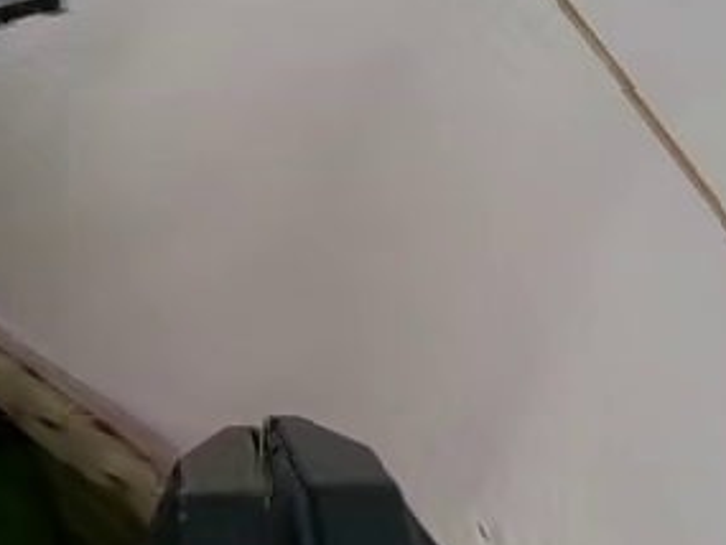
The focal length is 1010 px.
What's the distance to the surface at (536, 523) from the camera position? In cm, please. Answer in JSON. -> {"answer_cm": 26.1}
Camera-to-surface at (722, 176) range? In cm, please. Answer in JSON. -> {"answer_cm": 35.7}
Measure the straight-line distance from the surface at (199, 513) to the surface at (607, 159). In cm, please. Answer in JSON. -> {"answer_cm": 29.9}
What's the distance from my viewpoint to the surface at (607, 159)? In cm, please. Answer in JSON. -> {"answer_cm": 34.9}
